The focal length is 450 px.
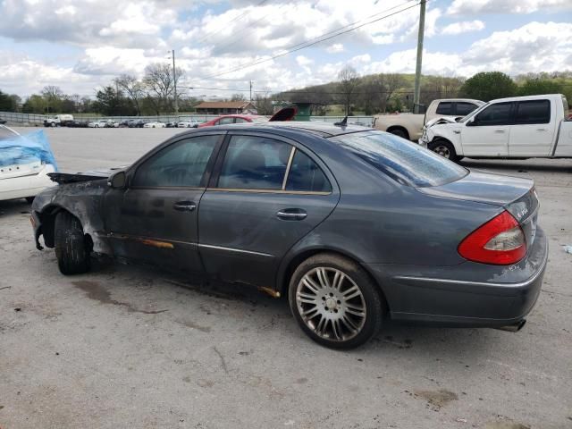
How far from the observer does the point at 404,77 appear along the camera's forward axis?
2746 inches

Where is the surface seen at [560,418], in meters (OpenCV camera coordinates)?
(1.45, 1.07, 2.39)

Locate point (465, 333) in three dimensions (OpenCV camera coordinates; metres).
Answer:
(1.32, 0.88, 3.33)

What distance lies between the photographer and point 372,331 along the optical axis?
296cm

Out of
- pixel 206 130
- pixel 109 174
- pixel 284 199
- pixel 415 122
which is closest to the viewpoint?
pixel 284 199

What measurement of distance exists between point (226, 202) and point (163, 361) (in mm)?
1206

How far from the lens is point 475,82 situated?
53.6 meters

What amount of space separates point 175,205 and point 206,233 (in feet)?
1.31

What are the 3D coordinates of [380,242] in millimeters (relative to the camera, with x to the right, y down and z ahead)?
(580, 173, 2791)

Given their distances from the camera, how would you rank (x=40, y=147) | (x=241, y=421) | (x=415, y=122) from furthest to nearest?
(x=415, y=122), (x=40, y=147), (x=241, y=421)

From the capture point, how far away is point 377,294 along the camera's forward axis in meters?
2.89

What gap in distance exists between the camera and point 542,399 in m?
2.55

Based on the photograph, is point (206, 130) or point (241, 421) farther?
point (206, 130)

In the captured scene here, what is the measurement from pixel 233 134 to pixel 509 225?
6.82 feet

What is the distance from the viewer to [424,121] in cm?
1452

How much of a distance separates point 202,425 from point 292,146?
6.21ft

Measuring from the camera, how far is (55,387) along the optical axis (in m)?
2.78

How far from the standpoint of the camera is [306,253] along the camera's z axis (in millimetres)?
3098

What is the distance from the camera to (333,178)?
9.95ft

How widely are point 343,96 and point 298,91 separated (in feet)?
24.9

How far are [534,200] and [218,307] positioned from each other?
8.48 feet

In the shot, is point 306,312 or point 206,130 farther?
point 206,130

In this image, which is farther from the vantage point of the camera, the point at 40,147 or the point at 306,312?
the point at 40,147
